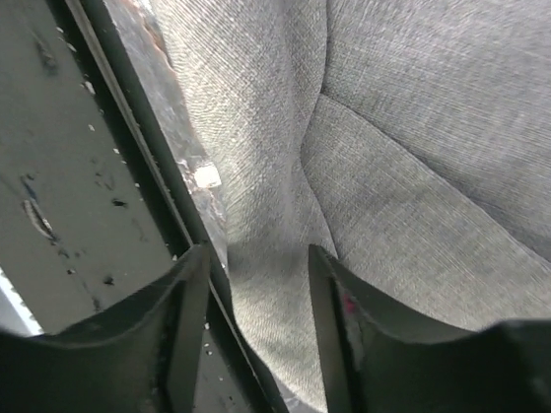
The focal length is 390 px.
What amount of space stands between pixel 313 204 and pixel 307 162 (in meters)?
0.02

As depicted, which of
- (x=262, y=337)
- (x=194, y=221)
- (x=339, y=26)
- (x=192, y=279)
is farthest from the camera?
(x=194, y=221)

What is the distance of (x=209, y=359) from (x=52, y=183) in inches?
5.05

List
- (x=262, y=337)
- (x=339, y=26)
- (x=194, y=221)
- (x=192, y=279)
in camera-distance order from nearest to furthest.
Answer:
1. (x=192, y=279)
2. (x=339, y=26)
3. (x=262, y=337)
4. (x=194, y=221)

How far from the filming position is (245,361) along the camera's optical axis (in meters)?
0.22

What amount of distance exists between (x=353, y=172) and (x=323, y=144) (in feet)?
0.06

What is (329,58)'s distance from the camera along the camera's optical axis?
0.14m

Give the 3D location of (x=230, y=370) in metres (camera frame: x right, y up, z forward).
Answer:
(-0.026, -0.095, 0.223)

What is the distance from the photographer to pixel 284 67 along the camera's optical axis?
125 millimetres

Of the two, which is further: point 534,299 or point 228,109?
point 534,299

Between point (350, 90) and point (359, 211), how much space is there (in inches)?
1.99

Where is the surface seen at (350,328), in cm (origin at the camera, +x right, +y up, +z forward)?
(1.6, -2.6, 8.4)

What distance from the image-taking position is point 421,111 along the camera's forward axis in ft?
0.47

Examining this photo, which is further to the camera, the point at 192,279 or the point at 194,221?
the point at 194,221

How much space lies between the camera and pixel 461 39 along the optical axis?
0.426 feet

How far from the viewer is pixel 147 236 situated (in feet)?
0.64

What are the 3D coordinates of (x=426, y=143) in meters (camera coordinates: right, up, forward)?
(0.057, 0.024, 0.147)

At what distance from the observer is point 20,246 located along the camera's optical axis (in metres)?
0.21

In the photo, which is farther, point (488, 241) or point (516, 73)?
point (488, 241)

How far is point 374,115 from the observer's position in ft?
0.48

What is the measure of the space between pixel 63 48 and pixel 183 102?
0.191ft

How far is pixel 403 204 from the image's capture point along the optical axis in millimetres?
160

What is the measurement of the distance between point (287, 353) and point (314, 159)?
0.08 meters
